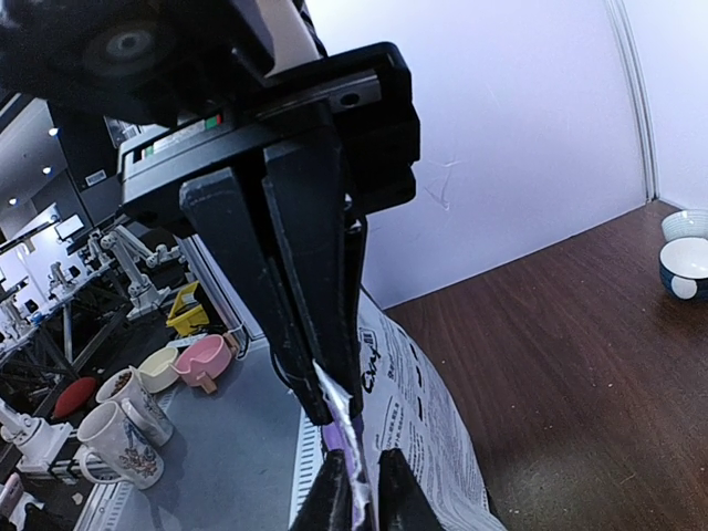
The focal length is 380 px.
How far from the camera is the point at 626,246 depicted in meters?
0.576

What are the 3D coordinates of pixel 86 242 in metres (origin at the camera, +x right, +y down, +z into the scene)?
(-2.941, -0.218, 3.310)

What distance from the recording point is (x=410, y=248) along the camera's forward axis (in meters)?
0.738

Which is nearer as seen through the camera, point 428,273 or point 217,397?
point 217,397

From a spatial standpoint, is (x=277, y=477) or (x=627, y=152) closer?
(x=277, y=477)

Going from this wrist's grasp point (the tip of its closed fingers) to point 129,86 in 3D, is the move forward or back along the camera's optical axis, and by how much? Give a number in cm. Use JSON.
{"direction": "back", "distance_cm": 3.3}

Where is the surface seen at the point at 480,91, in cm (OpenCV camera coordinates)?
(22.4, -31.9, 62.4)

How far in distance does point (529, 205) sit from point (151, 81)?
757mm

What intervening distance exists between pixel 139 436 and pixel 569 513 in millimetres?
608

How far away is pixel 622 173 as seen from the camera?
680 mm

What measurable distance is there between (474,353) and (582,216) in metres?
0.438

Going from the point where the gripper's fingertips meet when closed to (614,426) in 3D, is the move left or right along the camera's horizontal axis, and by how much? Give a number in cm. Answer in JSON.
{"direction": "right", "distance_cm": 27.8}

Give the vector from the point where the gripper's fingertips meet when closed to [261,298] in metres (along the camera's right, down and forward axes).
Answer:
(-0.028, -0.045, 0.006)

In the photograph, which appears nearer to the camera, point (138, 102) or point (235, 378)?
point (138, 102)

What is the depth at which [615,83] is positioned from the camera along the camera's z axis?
60.7cm

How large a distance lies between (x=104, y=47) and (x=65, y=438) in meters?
1.000

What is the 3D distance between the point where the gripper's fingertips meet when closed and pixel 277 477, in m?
0.437

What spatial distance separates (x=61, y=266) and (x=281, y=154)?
420.0cm

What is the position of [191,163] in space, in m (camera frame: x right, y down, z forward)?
(-0.048, -0.029, 0.098)

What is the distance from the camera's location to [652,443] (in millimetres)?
277

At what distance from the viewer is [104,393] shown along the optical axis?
0.552m

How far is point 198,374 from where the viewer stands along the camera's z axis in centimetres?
66.7

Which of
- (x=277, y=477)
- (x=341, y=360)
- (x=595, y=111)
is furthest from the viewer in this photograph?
(x=595, y=111)

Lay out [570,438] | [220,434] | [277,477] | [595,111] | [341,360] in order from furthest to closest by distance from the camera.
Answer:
[595,111], [220,434], [277,477], [570,438], [341,360]

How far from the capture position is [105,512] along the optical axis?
0.443 meters

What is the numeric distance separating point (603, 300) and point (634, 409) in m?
0.214

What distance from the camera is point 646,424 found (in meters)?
0.299
